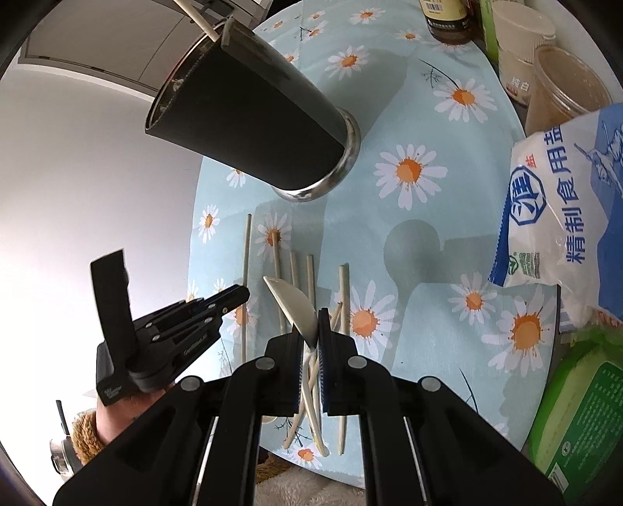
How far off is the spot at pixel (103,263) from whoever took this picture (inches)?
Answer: around 4.5 inches
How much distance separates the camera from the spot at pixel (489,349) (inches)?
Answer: around 5.0 inches
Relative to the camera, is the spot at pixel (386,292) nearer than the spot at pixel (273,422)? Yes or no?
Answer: yes
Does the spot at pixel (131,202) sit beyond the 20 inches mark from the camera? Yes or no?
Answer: yes
